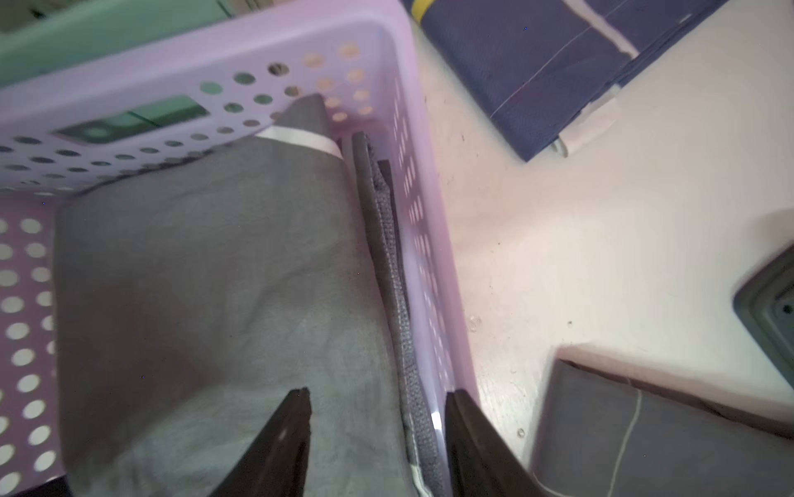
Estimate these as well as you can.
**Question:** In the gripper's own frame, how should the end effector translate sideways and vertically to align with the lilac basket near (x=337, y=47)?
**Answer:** left 0.9 in, up 4.2 in

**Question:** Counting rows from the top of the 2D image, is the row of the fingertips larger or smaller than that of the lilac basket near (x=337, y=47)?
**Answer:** larger

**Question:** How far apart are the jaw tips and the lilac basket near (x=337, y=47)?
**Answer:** 5.2 in

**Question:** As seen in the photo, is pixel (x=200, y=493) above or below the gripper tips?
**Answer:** below

